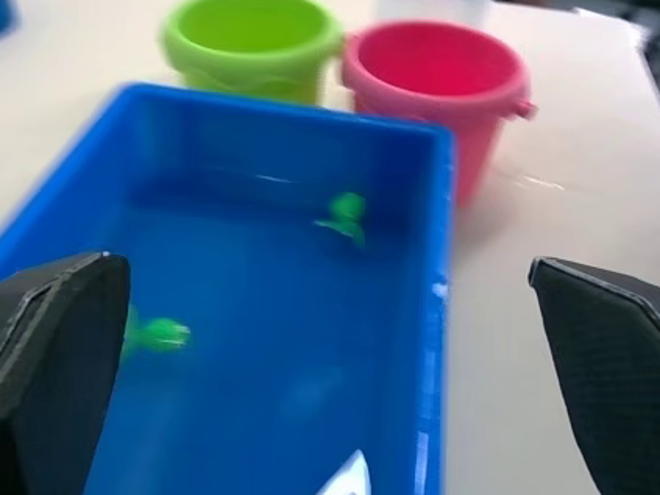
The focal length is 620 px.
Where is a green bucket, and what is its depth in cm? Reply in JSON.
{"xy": [250, 42], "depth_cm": 45.1}
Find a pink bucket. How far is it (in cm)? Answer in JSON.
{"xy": [451, 77], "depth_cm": 42.4}
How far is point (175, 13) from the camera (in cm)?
40.6
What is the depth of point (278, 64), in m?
0.367
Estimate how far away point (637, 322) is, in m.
0.073
